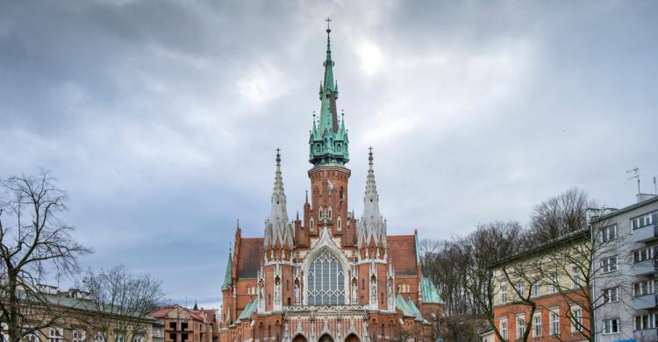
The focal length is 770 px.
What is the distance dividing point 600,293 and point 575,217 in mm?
13884

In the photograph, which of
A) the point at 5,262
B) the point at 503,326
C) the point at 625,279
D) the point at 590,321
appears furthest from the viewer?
the point at 503,326

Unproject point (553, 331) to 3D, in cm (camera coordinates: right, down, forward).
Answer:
(1645, 1175, 5659)

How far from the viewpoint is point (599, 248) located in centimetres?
4862

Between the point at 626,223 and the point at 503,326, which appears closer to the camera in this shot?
the point at 626,223

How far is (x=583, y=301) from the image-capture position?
170 ft

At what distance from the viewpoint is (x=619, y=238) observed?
164 feet

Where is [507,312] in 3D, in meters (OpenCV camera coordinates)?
(14.69, 11.66, 63.47)

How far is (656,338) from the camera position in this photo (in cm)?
4700

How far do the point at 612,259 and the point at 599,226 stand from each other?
394 centimetres

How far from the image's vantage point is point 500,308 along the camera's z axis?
65000 mm

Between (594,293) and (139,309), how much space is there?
45914mm

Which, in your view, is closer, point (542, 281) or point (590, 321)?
point (590, 321)

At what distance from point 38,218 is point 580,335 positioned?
37.7 m

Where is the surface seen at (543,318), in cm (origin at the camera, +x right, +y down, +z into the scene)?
(1609, 1109, 5784)

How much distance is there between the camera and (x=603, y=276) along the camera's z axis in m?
52.1

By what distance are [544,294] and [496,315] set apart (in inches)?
340

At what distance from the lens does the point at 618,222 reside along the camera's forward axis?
51.7 metres

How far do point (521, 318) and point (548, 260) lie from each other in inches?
292

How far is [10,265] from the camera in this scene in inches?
1195

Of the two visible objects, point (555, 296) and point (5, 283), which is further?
point (555, 296)

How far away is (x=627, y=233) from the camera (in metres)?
50.7

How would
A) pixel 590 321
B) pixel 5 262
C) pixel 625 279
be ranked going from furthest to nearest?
1. pixel 625 279
2. pixel 590 321
3. pixel 5 262
